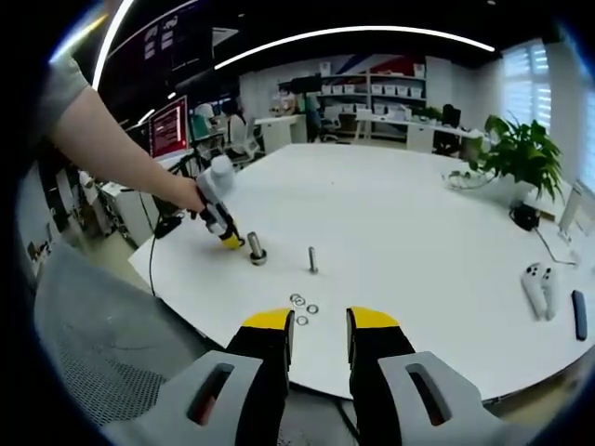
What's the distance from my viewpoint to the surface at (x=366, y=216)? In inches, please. ~19.2 inches
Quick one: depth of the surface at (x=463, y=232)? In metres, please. ~0.393 metres
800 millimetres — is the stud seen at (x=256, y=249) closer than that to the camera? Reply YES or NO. YES
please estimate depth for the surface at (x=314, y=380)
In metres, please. ~0.195 metres
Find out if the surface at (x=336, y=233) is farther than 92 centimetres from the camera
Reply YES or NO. NO
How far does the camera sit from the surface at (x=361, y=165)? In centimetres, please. ~80.6 centimetres
